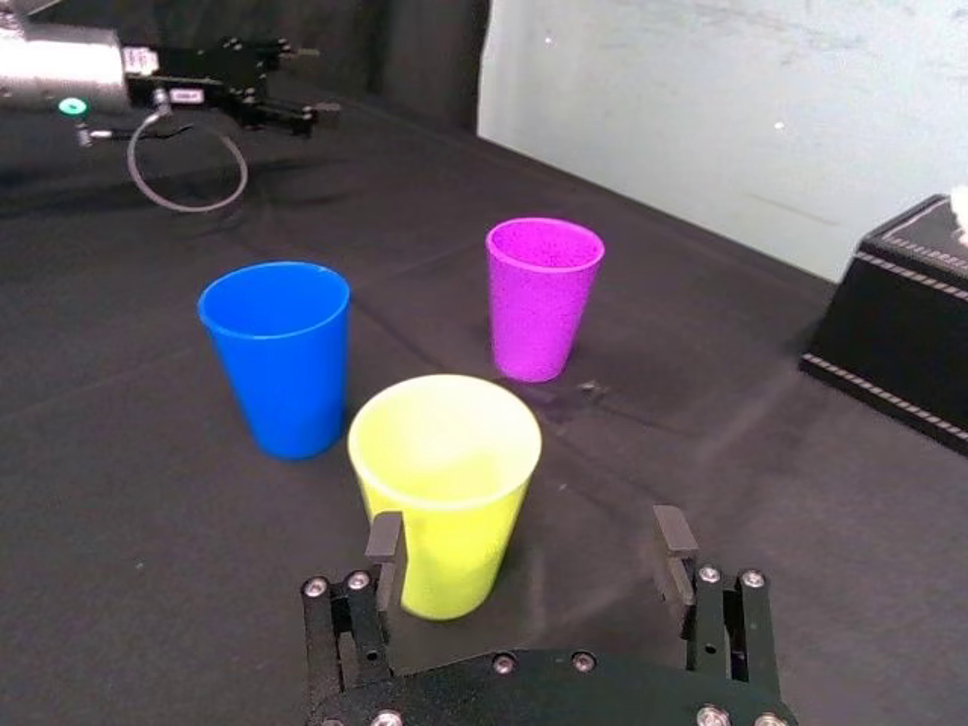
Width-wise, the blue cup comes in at 52mm.
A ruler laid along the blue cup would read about 94mm.
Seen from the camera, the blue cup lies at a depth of 297mm.
